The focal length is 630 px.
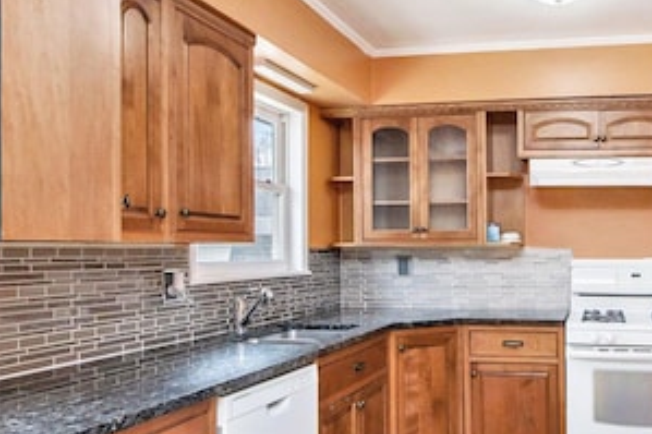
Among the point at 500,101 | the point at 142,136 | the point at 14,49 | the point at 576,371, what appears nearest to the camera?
the point at 14,49

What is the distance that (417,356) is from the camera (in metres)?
3.21

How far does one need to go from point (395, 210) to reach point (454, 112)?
2.20ft

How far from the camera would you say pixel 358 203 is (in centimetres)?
380

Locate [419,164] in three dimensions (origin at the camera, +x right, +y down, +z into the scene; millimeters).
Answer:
(562, -302, 3685)

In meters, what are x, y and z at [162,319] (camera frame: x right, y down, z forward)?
(-0.60, 0.40, 2.61)

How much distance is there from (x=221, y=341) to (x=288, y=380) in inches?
27.0

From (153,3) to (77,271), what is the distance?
884 millimetres

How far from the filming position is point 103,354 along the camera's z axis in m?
2.34

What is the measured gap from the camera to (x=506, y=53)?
3.51m

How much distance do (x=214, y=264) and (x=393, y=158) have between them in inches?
52.4

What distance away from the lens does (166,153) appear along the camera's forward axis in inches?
84.4

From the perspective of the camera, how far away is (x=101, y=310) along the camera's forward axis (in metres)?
2.35

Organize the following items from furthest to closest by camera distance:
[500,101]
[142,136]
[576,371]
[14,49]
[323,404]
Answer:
1. [500,101]
2. [576,371]
3. [323,404]
4. [142,136]
5. [14,49]

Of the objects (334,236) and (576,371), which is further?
(334,236)

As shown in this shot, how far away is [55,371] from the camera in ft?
7.04

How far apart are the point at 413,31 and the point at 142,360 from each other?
2.16 meters

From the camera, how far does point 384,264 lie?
406 cm

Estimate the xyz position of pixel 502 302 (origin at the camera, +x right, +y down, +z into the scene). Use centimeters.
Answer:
(110, 52, 376)

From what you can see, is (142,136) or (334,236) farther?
(334,236)

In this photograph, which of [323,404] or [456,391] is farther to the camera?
[456,391]

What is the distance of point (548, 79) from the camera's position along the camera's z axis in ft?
11.2

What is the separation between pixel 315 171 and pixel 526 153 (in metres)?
1.22
